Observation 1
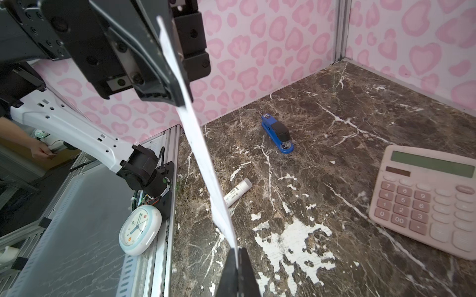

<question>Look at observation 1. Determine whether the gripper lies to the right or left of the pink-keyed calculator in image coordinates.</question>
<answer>left</answer>
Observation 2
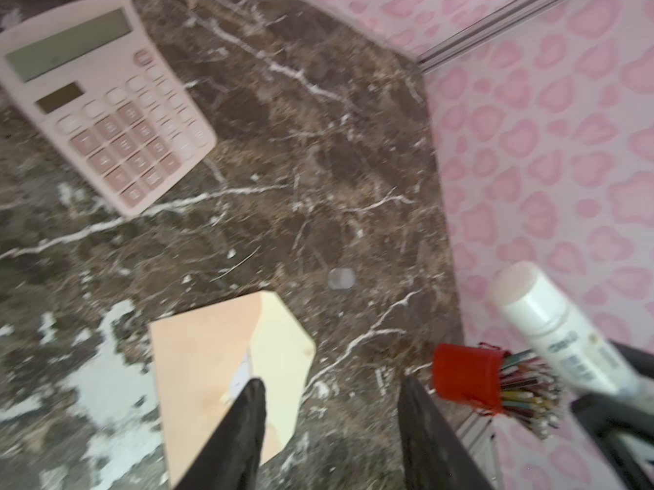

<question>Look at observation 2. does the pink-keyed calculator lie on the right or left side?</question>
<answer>left</answer>
